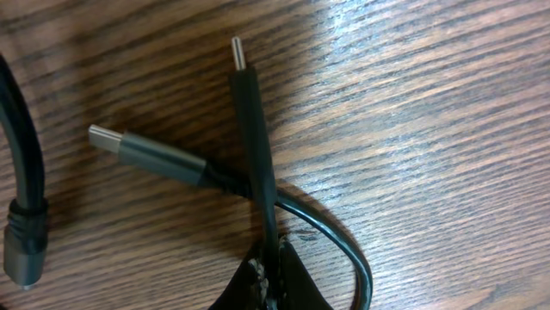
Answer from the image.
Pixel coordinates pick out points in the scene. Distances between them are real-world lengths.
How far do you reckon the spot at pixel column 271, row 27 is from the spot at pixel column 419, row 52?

0.037 m.

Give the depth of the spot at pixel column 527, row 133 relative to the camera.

0.082 m.

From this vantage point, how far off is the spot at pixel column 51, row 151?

0.075 m.

